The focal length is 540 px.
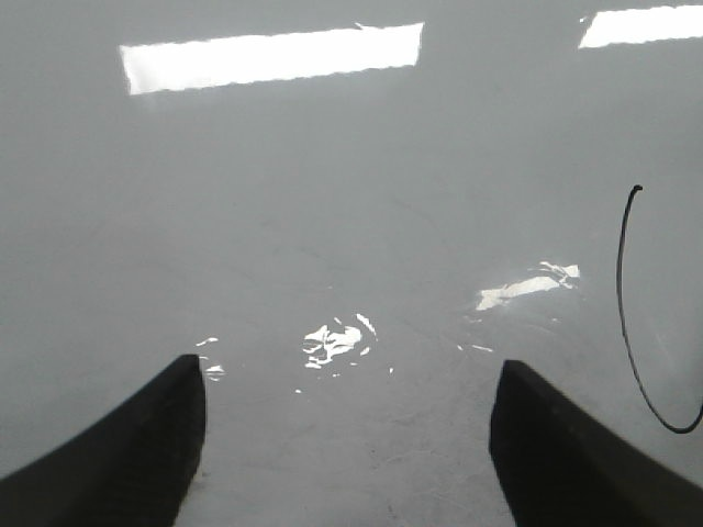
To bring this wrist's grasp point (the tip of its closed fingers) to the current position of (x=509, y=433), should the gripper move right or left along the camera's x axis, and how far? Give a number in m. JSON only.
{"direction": "right", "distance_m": 0.031}

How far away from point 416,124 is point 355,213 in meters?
0.051

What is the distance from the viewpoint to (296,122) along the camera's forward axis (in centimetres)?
22.0

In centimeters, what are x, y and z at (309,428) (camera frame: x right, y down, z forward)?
(-1.6, 7.1, 20.7)

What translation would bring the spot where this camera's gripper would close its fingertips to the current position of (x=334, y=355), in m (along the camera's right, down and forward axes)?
(-0.007, 0.012, 0.097)

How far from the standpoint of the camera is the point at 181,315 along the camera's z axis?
0.645 ft

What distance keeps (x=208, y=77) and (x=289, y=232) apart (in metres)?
0.067

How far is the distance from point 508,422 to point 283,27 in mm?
179

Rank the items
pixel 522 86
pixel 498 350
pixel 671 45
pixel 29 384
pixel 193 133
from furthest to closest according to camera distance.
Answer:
pixel 671 45, pixel 522 86, pixel 498 350, pixel 193 133, pixel 29 384

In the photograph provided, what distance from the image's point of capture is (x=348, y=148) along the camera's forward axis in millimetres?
227

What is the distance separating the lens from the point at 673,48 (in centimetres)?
30.0

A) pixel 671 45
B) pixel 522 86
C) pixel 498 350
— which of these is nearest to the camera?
pixel 498 350

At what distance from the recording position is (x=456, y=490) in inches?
8.83

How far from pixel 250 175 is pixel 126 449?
14.7 centimetres

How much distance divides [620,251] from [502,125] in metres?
0.087

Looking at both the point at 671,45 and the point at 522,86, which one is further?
the point at 671,45

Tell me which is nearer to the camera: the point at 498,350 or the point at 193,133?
the point at 193,133

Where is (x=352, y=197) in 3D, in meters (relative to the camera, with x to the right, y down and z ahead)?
(0.000, -0.018, 0.224)

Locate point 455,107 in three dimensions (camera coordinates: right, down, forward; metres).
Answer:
(0.047, -0.061, 0.247)

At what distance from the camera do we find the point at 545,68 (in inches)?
10.55

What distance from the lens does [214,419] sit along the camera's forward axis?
19.6 cm

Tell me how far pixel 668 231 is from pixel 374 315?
0.170 meters

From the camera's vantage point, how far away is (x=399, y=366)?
8.73 inches

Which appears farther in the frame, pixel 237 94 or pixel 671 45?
pixel 671 45

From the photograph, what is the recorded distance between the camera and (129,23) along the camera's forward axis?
20.2 cm

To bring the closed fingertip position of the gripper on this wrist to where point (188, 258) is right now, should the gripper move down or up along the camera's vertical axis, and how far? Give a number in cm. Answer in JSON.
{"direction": "up", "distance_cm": 2.7}

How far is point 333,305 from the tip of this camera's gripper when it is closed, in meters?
0.100
